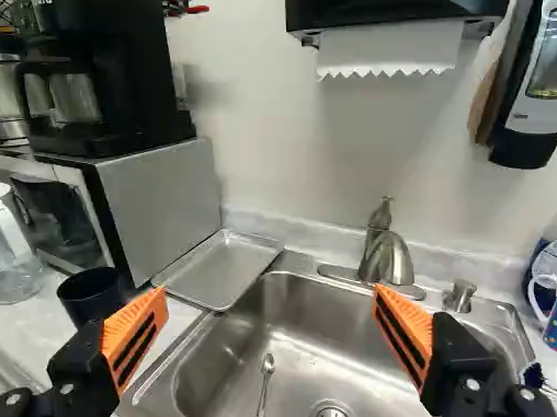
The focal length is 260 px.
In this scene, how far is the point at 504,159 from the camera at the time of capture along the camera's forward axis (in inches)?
18.69

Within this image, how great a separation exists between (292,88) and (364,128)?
201 mm

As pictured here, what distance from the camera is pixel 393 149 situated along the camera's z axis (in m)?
0.622

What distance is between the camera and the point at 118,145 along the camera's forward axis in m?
0.515

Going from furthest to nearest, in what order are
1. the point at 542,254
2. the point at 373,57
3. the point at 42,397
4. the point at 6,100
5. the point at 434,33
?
1. the point at 6,100
2. the point at 542,254
3. the point at 373,57
4. the point at 434,33
5. the point at 42,397

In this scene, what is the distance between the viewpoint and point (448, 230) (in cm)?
62.9

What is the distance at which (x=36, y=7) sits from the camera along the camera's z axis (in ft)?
1.350

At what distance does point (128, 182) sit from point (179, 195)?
14.6cm

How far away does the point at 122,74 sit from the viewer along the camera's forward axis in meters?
0.522

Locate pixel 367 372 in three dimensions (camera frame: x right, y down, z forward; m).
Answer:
(0.218, 0.402, 0.607)

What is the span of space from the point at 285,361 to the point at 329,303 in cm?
19.0

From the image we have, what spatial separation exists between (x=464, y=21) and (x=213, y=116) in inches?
23.68

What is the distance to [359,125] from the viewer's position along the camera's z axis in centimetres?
63.4

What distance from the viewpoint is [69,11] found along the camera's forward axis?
424 mm

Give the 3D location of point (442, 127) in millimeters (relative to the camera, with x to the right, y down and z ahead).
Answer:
(339, -167, 569)

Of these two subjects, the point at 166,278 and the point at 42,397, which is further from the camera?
the point at 166,278

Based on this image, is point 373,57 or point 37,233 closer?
point 373,57

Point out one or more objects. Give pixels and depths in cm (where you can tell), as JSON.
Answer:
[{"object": "dark cup", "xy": [90, 297]}, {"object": "shallow metal tray", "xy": [223, 269], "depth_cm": 68.2}, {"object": "spoon", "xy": [265, 386], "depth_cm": 58.2}, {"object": "basin", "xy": [285, 371], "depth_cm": 61.5}, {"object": "faucet", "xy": [386, 253], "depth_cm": 43.8}, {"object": "microwave", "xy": [126, 211], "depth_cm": 51.6}]
